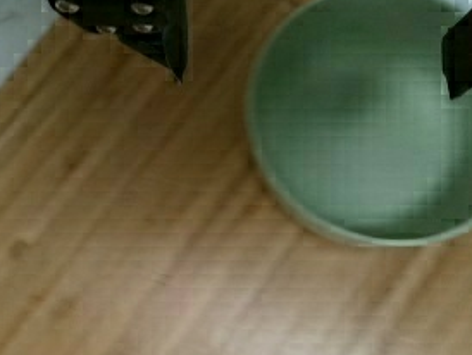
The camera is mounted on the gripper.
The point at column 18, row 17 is 0 mm above the work surface.
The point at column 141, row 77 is 16 mm above the work surface.
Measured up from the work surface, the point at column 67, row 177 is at 17 mm.
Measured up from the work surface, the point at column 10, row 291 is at 17 mm.
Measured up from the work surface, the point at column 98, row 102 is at 16 mm.
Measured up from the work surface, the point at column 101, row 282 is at 16 mm.
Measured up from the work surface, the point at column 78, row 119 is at 17 mm.
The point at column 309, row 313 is 16 mm above the work surface.
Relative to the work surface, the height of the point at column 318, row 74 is 26 mm.
